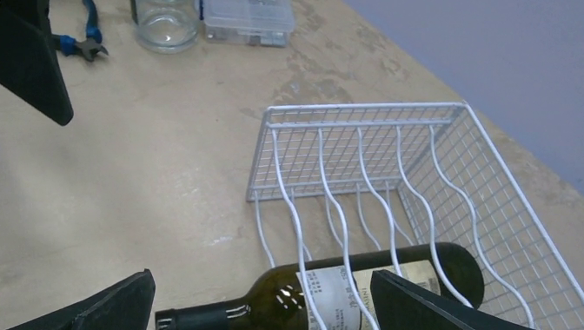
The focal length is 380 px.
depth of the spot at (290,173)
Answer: The depth is 0.462 m.
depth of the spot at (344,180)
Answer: The depth is 0.445 m.
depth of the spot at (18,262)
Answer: The depth is 0.332 m.
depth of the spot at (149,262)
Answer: The depth is 0.361 m.
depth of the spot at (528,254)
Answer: The depth is 0.481 m.
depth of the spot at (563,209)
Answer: The depth is 0.542 m.
